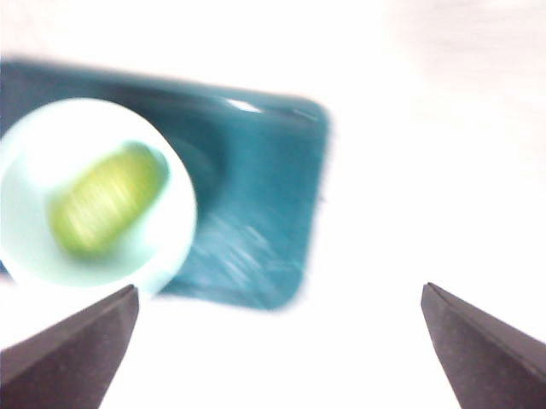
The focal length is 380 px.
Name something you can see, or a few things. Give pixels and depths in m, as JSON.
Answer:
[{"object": "bowl", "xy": [34, 247], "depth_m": 0.242}]

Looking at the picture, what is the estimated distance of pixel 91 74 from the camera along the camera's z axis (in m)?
0.280

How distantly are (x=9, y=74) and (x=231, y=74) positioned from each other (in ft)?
0.528

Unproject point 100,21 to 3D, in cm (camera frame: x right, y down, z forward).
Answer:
(-13.0, -13.2, 28.0)

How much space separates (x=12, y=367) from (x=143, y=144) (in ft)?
0.608

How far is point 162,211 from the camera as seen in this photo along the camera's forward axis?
264 millimetres

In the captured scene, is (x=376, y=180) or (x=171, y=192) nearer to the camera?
(x=171, y=192)

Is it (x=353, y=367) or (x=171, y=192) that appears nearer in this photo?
(x=171, y=192)

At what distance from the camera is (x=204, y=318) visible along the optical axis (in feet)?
0.947

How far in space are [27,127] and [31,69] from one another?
0.082m

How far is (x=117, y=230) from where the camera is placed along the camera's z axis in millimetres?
238

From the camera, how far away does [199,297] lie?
285 mm

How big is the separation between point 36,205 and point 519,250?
33.8 cm

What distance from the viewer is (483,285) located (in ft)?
0.950

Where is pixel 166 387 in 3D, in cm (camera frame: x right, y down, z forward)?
(-8.5, 13.8, 29.0)

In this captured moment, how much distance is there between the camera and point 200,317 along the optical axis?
0.288m

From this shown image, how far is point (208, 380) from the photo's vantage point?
0.952 ft

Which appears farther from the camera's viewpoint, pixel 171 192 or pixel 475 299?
pixel 475 299
